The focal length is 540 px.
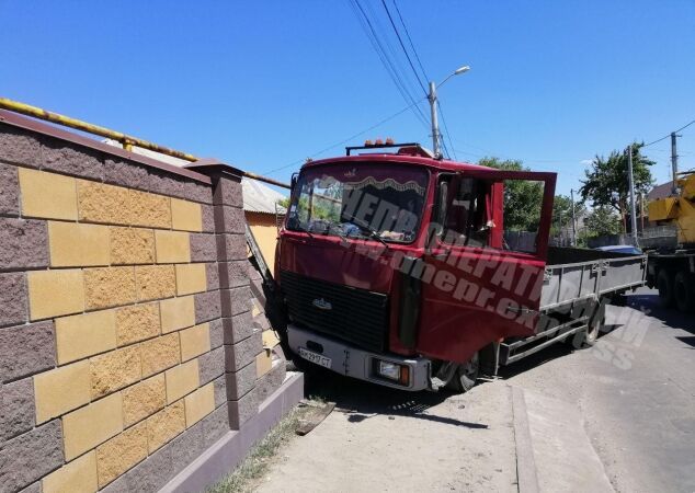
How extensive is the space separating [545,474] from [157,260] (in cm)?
348

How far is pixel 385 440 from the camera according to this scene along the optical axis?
4762mm

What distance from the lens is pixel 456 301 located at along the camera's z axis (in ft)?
16.8

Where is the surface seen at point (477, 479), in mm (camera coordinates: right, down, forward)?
(985, 1766, 4059)

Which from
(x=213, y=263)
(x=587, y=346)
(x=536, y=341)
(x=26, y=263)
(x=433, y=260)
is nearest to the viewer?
(x=26, y=263)

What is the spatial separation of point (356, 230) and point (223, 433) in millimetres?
2328

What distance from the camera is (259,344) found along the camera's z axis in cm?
443

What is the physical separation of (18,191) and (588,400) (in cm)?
634

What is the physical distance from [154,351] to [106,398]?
1.44ft

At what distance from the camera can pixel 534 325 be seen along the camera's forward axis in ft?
17.7

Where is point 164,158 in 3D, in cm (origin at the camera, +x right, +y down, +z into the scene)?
(-336, -162, 984)

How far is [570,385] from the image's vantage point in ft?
22.9

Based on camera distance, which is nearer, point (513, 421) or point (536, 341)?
point (513, 421)

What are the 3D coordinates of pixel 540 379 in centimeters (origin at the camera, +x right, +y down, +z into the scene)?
(261, 180, 721)

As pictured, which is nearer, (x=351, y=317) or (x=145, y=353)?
(x=145, y=353)

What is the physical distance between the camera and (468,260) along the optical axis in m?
5.14

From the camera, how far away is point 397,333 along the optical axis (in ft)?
16.4

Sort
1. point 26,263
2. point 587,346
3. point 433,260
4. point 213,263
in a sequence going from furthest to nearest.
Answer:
point 587,346 > point 433,260 > point 213,263 > point 26,263

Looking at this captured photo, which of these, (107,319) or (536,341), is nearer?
(107,319)

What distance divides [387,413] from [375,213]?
6.79ft

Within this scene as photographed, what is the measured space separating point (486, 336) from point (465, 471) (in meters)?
1.40

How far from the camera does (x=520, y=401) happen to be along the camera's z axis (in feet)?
19.4

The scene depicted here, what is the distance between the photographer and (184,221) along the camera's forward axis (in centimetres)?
346
